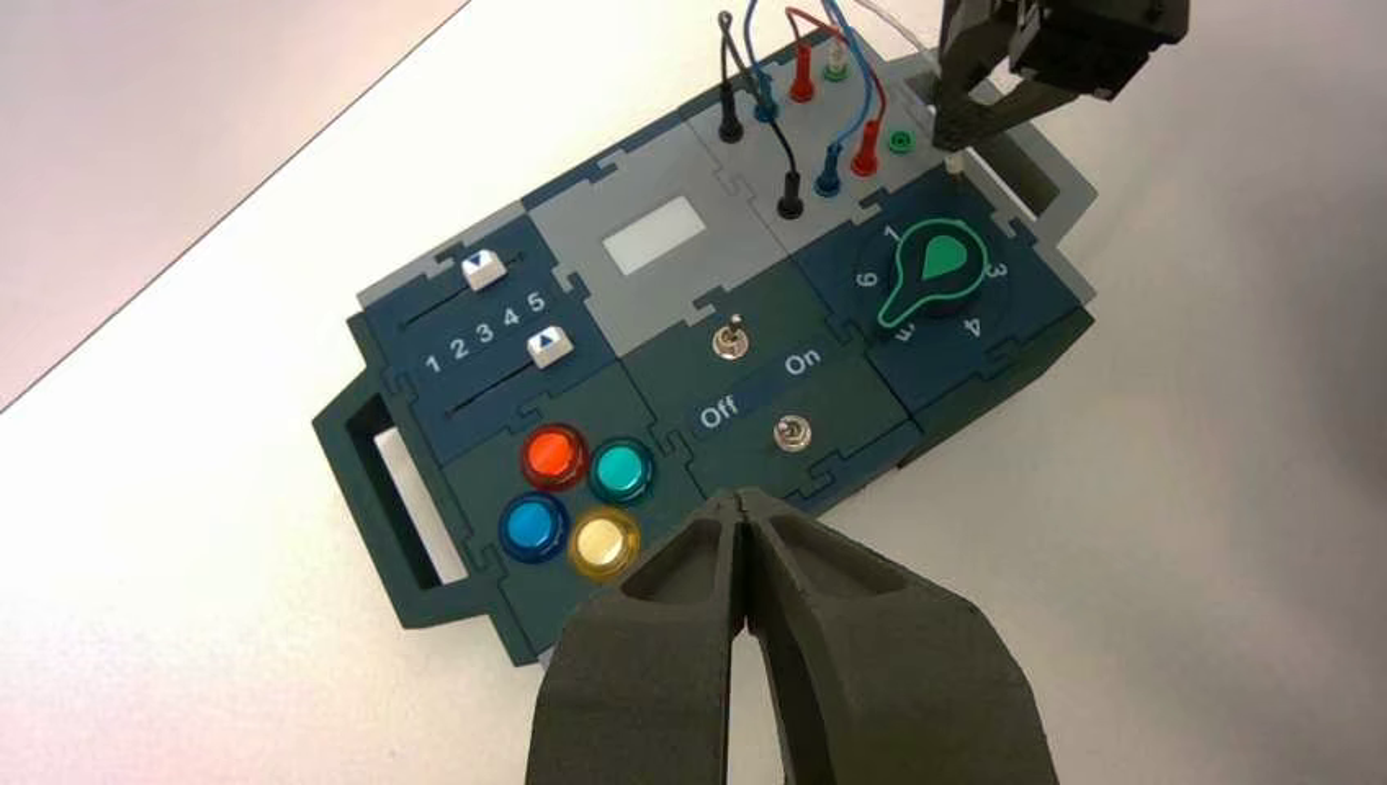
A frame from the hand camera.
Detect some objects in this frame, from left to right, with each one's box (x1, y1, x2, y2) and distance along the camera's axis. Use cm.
- black plug cable: [718, 11, 803, 219], 35.6 cm
- black plug cable: [718, 36, 744, 144], 37.5 cm
- red plug cable: [788, 43, 815, 103], 37.9 cm
- blue plug cable: [815, 0, 872, 198], 36.1 cm
- red plug cable: [851, 119, 880, 177], 36.3 cm

